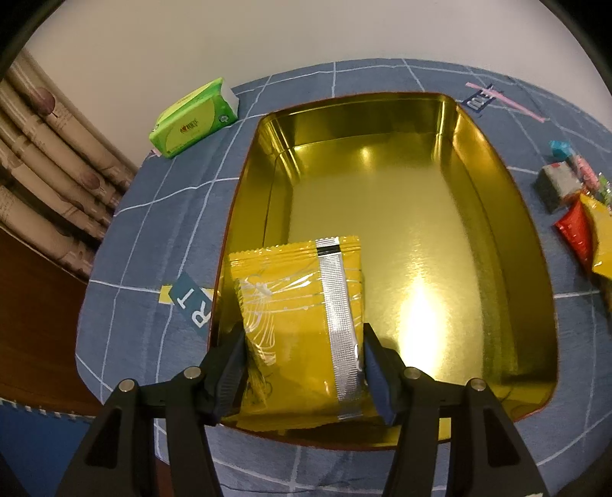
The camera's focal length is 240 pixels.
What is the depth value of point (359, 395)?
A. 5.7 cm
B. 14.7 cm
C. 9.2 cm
C

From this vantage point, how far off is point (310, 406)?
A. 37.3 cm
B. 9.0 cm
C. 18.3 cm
B

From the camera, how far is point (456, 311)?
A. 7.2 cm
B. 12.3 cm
B

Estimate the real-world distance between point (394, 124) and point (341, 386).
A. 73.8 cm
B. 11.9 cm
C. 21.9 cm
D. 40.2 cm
C

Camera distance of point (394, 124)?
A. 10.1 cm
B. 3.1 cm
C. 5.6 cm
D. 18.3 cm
D

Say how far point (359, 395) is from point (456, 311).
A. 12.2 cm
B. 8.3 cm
B

